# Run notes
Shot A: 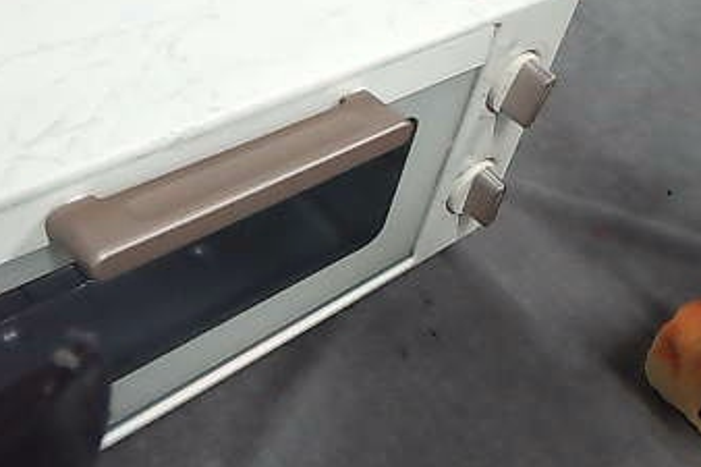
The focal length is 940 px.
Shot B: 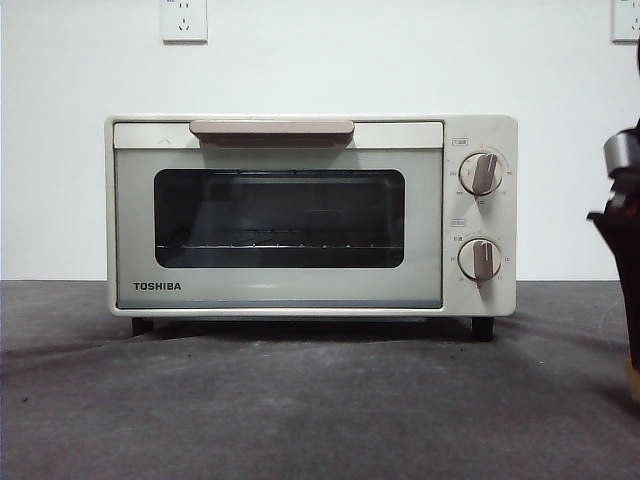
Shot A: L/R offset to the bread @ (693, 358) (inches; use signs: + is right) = 5.6
